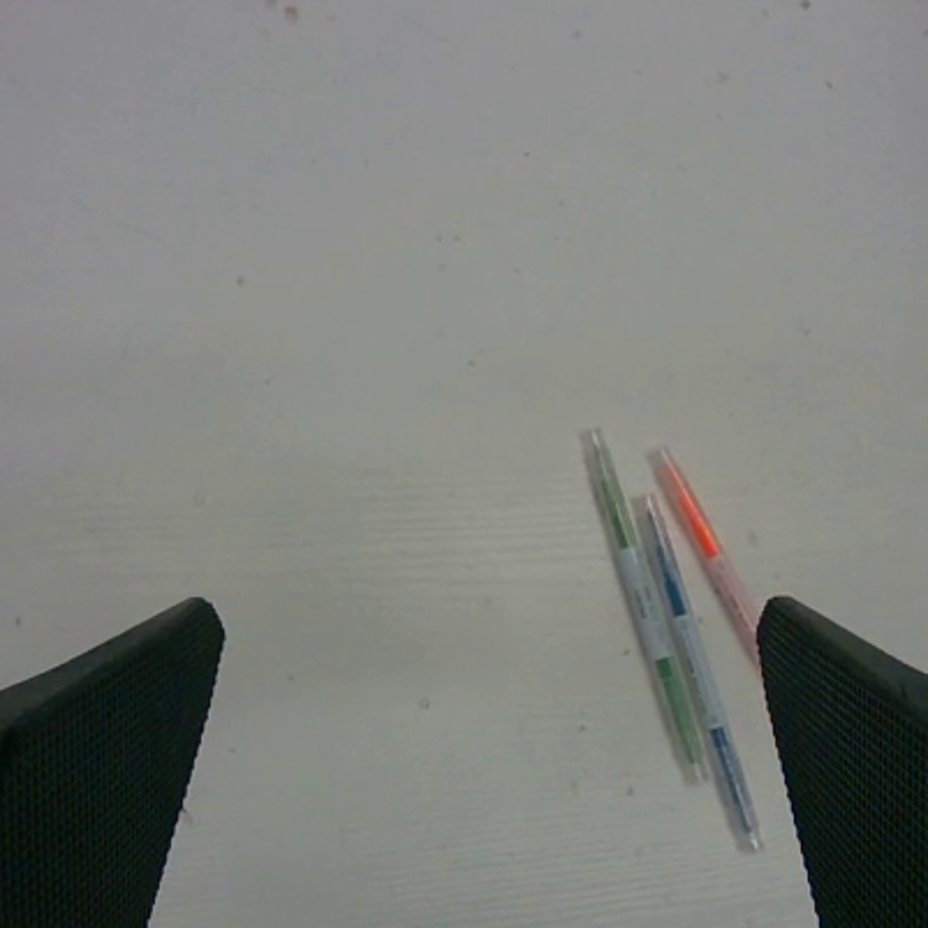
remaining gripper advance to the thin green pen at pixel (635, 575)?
14.9 centimetres.
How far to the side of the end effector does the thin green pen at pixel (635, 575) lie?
Right by 5.3 centimetres.
